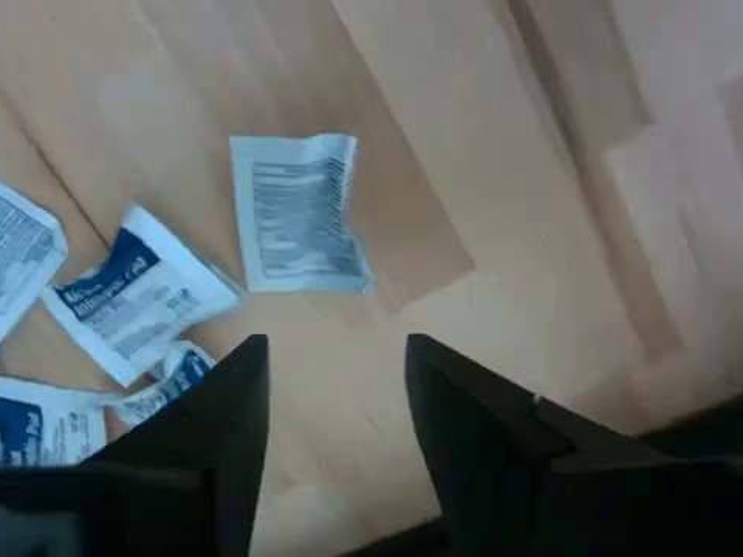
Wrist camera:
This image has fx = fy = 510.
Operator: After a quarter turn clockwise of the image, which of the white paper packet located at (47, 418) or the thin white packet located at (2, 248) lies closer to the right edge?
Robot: The thin white packet
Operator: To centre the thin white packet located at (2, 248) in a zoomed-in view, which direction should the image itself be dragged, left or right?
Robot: Right
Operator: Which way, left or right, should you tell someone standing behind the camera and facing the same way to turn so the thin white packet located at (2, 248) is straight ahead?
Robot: Left
